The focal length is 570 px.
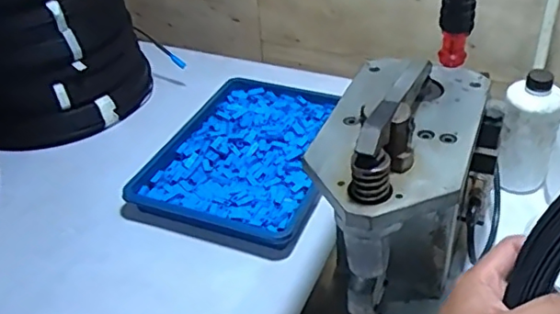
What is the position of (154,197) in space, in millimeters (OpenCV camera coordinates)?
(-162, 54, 761)

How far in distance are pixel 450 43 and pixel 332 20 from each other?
0.499 metres

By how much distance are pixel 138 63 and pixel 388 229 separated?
642 mm

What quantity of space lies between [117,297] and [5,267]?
5.69 inches

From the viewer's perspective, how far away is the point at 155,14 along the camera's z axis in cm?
122.2

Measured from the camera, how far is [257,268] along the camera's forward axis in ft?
2.224

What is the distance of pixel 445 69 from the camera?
57.9 centimetres

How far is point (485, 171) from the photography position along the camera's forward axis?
593 millimetres

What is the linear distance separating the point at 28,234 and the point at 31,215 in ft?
0.128

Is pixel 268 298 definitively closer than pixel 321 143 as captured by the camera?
No

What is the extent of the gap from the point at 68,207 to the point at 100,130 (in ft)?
0.531

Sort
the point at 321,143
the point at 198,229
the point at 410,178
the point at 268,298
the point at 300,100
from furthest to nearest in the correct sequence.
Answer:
the point at 300,100 → the point at 198,229 → the point at 268,298 → the point at 321,143 → the point at 410,178

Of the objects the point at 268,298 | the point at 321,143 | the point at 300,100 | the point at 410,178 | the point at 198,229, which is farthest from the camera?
the point at 300,100

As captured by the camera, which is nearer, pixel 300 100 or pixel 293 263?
pixel 293 263

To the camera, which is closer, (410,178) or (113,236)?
(410,178)

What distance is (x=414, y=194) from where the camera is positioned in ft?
1.444

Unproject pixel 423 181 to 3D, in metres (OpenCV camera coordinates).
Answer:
(0.116, 0.020, 0.454)

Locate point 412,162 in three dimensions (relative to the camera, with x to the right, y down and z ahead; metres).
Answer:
(0.109, 0.004, 0.463)

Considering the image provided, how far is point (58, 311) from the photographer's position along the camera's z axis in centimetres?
64.4

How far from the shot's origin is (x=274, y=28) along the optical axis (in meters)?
1.135

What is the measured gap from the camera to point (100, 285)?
0.673 m

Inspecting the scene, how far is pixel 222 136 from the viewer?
85.0 cm

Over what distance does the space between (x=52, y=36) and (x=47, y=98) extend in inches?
3.95
